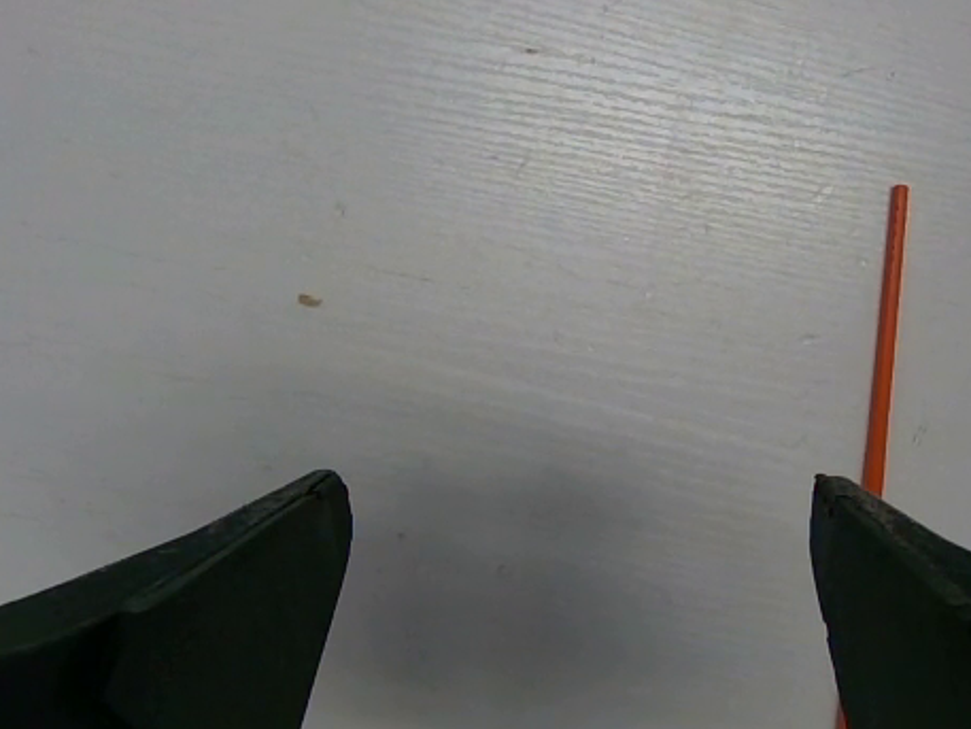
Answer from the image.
Right or left: which way to slide the gripper toward the orange chopstick?
Answer: Right.
If we only count the gripper's forward direction, how far is the orange chopstick from the fingertips? Don't use digits.
Answer: Eighty-seven millimetres.
